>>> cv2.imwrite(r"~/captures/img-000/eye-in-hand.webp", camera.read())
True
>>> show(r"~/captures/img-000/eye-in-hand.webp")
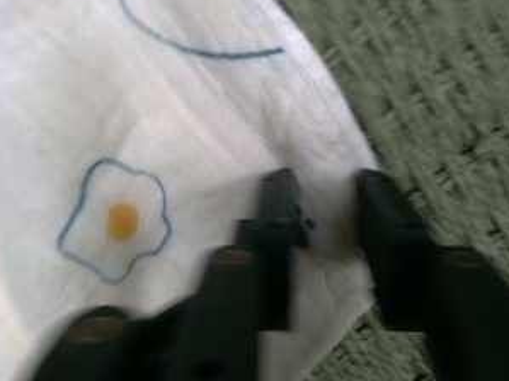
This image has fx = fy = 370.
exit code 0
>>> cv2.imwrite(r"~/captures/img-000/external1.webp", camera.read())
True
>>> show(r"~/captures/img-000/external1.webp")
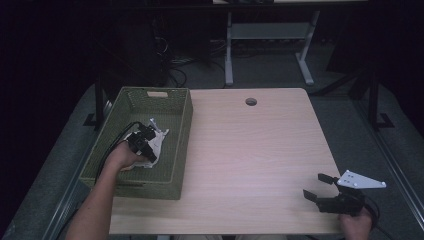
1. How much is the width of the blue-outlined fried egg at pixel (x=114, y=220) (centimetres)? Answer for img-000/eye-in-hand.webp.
2.5 cm
